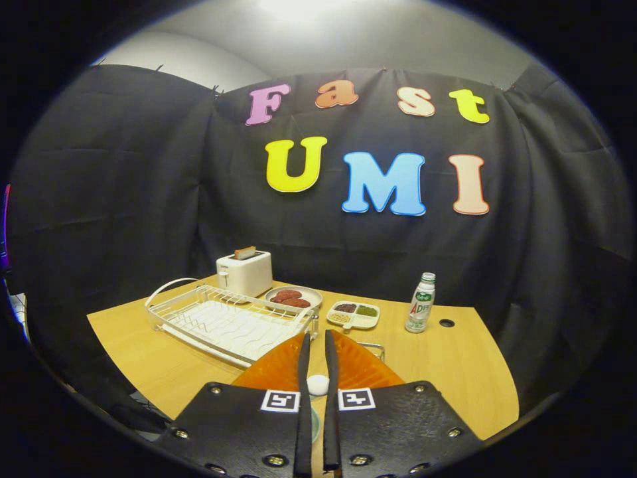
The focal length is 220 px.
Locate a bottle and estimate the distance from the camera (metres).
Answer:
[421, 303], 0.501 metres

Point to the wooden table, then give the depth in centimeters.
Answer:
(461,371), 30.7 centimeters

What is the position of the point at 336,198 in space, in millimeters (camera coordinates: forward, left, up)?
(894, -73, 193)

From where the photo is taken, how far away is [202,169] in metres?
1.07

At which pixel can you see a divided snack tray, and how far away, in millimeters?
[355, 315], 620 millimeters

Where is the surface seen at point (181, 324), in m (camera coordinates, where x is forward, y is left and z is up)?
(0.478, 0.388, -0.272)

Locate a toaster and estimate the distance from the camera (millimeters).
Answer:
(244, 272), 679 millimeters

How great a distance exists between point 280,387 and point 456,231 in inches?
35.03

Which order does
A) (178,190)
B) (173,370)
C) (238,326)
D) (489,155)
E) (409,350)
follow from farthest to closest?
(178,190) > (489,155) > (238,326) > (409,350) > (173,370)

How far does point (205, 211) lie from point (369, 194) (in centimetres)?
86.9

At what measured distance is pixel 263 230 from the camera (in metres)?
1.01

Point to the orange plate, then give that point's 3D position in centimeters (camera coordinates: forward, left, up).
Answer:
[281,369], at (8.1, 1.7, -6.7)

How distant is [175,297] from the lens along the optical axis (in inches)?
21.04

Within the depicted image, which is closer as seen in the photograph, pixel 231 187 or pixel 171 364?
pixel 171 364

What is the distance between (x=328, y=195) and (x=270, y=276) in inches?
17.77

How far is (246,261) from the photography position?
2.296 feet

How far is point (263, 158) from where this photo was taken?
0.97m

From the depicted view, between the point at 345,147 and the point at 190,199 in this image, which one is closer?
the point at 345,147

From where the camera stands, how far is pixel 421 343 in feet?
1.50

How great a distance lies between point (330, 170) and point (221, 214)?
61.8 centimetres

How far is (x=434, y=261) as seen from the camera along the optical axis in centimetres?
78.5

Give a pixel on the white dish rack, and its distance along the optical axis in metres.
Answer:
(222, 322), 0.528 metres

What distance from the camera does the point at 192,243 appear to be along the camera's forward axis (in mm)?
1083
